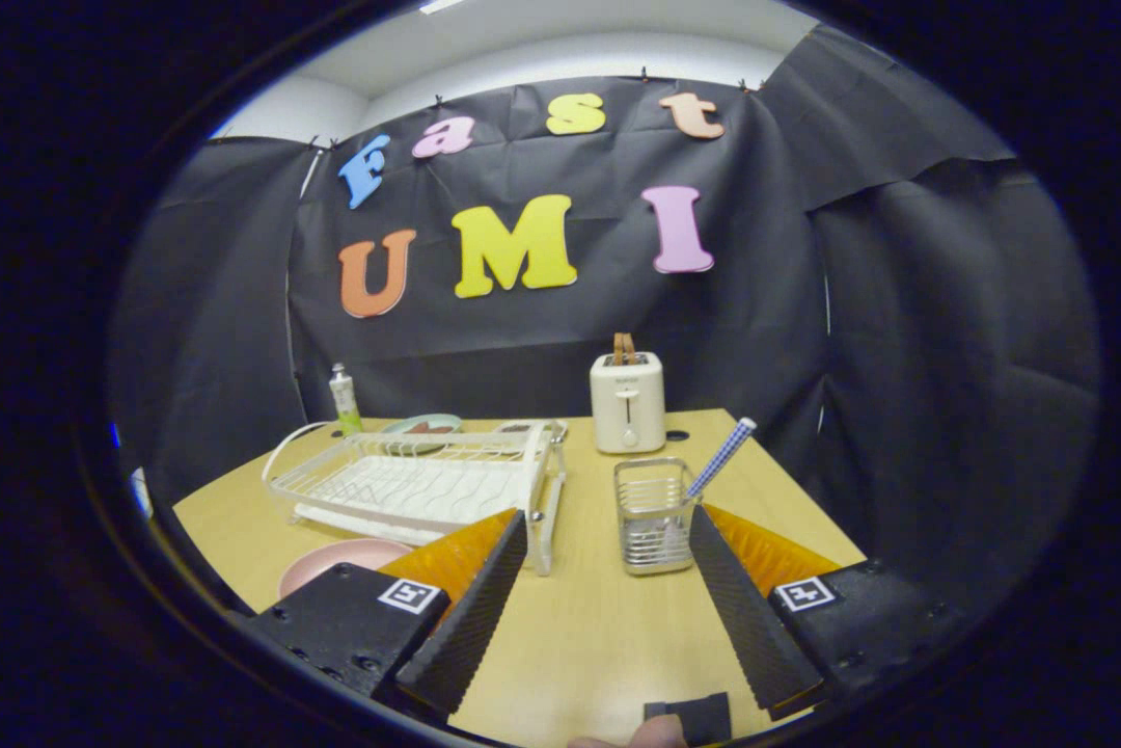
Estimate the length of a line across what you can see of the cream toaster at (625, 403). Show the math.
Actual size ≈ 12.0 cm
Edge pixels: (592, 405), (663, 401)
Apparent size = √((663 − 592)² + (405 − 401)²) = 71 px
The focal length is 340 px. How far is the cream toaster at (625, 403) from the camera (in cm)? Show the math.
Depth = focal length × actual size / apparent size = 340 × 12.0 / 71 = 57.5 cm
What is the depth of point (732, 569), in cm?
8.7
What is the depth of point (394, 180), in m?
0.728
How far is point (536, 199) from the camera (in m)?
0.799
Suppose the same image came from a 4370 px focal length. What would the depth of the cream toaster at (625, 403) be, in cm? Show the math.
Depth = focal length × actual size / apparent size = 4370 × 12.0 / 71 = 738.6 cm
